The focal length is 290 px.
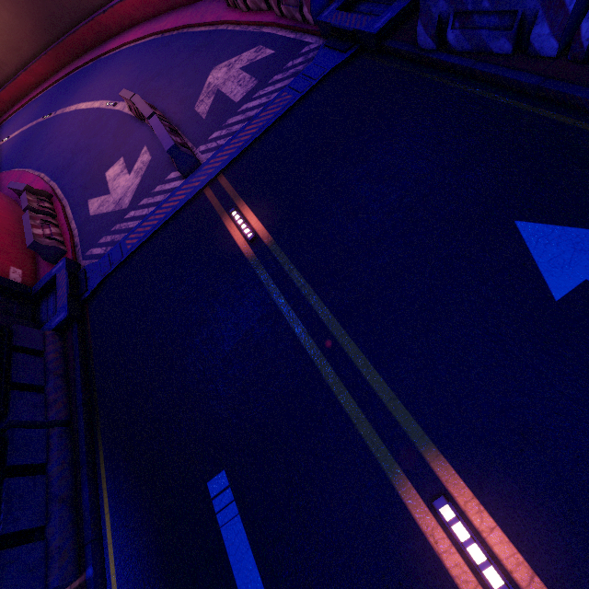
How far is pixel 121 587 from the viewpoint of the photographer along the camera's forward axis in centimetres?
437

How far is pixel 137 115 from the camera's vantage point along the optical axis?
1148 cm

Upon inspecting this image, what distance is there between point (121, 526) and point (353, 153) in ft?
25.4

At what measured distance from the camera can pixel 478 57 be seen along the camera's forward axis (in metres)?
5.16

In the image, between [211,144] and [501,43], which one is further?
[211,144]

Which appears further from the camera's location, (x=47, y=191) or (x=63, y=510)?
(x=47, y=191)

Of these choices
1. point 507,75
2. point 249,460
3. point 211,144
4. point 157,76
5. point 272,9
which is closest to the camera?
point 249,460

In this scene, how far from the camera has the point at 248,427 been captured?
14.7 ft

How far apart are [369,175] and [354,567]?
18.7 ft

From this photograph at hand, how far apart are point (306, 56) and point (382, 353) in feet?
27.9

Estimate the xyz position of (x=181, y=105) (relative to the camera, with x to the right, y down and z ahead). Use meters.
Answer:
(-4.06, -6.81, 10.60)

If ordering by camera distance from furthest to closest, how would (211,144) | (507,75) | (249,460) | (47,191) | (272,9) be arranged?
(47,191) > (272,9) > (211,144) > (507,75) > (249,460)

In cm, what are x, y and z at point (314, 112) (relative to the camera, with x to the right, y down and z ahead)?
(47, -428, 693)

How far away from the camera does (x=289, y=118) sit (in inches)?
287

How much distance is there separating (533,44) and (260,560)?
8.33 m

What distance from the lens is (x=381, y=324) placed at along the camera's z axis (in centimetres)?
422

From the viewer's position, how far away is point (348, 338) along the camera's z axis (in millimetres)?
4359

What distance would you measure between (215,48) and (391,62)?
8.40m

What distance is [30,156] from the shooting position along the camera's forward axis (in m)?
17.5

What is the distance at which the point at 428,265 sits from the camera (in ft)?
14.0

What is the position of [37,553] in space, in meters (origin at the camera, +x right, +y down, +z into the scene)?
(-3.82, 3.85, 4.38)

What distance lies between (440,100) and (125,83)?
53.6 feet
